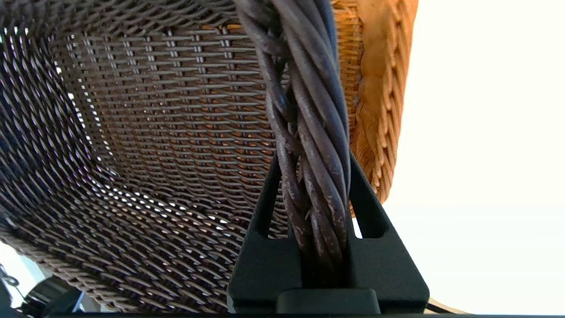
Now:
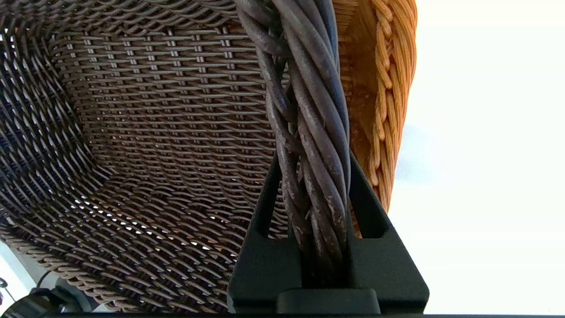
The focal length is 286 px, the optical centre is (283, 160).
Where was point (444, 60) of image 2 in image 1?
[440, 29]
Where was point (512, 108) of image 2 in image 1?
[501, 68]
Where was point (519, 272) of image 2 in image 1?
[515, 223]
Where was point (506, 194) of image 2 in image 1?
[500, 149]
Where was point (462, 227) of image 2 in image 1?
[463, 183]
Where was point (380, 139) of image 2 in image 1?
[392, 67]
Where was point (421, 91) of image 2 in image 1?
[421, 59]
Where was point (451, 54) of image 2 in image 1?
[446, 24]
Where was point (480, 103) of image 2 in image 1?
[474, 66]
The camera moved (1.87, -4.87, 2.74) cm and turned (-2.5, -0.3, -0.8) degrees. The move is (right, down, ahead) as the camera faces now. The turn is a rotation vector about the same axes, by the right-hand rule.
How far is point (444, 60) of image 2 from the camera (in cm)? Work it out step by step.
In image 1: (440, 29)
Lens distortion: small
Corrected for the turn = (440, 29) rotated by (2.5, 0.3, 0.8) degrees = (447, 15)
Disparity in y = 15 - 60 = -45 px
Pixels from centre = 15 - 160 = -145 px
Depth = (focal length · move down - pixels from centre · move ahead) / disparity = (286 · (-4.87) - (-145) · 2.74) / (-45) = (-1392.82 - (-397.3)) / (-45) = -995.52 / (-45) = 22.1 cm
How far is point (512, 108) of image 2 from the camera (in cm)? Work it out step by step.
In image 1: (501, 68)
Lens distortion: small
Corrected for the turn = (501, 68) rotated by (2.5, 0.3, 0.8) degrees = (508, 57)
Disparity in y = 57 - 108 = -51 px
Pixels from centre = 57 - 160 = -103 px
Depth = (focal length · move down - pixels from centre · move ahead) / disparity = (286 · (-4.87) - (-103) · 2.74) / (-51) = (-1392.82 - (-282.22)) / (-51) = -1110.6 / (-51) = 21.8 cm
